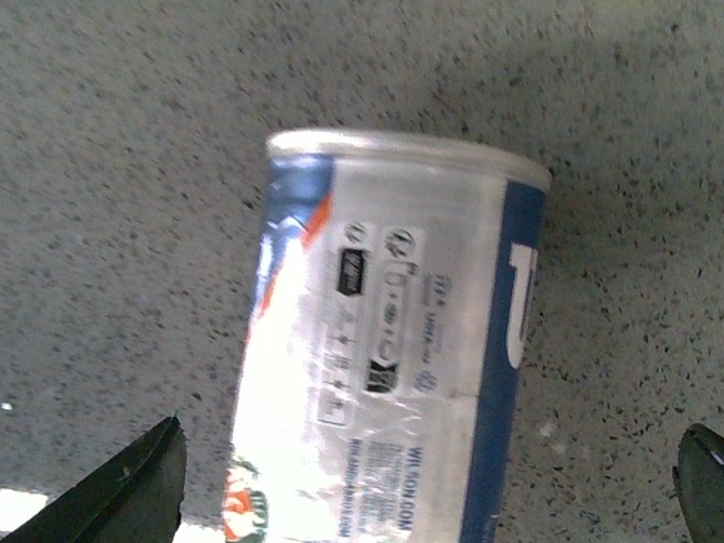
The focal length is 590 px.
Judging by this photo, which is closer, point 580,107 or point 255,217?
point 580,107

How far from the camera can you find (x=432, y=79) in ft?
0.649

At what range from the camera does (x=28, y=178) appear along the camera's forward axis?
0.800ft

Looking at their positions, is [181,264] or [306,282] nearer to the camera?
[306,282]

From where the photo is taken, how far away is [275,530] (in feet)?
0.422

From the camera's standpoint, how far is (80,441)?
23.5cm

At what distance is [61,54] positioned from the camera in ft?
0.788

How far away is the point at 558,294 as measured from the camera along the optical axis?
7.31 inches

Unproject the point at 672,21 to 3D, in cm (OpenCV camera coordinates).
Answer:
(9.3, -7.4, 17.8)

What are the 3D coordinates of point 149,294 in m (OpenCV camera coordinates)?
(-0.081, 0.009, 0.227)

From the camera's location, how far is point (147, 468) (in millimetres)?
83

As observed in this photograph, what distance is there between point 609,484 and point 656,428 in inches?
0.91

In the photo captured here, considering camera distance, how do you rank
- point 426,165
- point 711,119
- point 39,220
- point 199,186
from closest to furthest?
point 426,165, point 711,119, point 199,186, point 39,220

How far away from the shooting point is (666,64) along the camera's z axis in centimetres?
17.8

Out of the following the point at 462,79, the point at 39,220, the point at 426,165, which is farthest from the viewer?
the point at 39,220

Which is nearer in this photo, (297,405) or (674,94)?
(297,405)

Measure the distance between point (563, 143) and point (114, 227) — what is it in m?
0.167

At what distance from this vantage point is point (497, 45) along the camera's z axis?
0.630 ft

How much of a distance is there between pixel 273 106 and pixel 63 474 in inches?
6.68

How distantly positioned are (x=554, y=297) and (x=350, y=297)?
8.8 cm

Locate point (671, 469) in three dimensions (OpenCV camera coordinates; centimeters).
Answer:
(9.5, 6.1, 17.5)

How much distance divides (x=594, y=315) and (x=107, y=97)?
19.6 centimetres

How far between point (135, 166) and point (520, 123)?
0.143m
